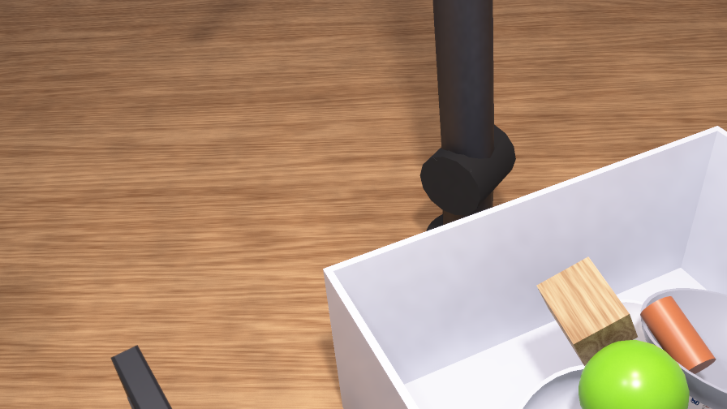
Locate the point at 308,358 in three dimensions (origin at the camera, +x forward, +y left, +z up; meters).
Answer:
(0.721, 0.052, -0.146)

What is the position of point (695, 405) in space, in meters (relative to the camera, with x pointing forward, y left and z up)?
(0.616, -0.269, -0.163)

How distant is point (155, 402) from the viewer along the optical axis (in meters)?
0.200

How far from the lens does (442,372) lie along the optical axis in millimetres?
693

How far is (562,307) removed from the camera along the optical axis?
0.555 metres

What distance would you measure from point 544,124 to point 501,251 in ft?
1.330

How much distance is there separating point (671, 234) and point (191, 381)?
478 mm

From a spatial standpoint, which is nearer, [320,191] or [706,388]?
[706,388]

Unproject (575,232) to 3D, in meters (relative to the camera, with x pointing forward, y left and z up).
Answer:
(0.666, -0.186, -0.025)

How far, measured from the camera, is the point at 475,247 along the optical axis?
2.034 ft

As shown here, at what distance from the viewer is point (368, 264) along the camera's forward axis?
57.8cm

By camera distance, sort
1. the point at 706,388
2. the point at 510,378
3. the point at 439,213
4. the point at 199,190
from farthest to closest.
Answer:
the point at 199,190 > the point at 439,213 > the point at 510,378 > the point at 706,388

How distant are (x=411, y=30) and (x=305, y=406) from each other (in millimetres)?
733

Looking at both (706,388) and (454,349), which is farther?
(454,349)

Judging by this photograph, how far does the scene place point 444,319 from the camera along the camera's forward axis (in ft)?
2.154

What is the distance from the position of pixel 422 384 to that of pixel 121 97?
685 millimetres

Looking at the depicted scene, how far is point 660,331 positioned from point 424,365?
0.208m

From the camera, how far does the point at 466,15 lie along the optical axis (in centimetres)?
61.7

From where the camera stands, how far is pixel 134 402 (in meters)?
0.202

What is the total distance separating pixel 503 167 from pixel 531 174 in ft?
0.667

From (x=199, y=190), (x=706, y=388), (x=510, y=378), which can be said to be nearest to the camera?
(x=706, y=388)

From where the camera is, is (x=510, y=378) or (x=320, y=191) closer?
(x=510, y=378)

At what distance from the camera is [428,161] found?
71.5 centimetres
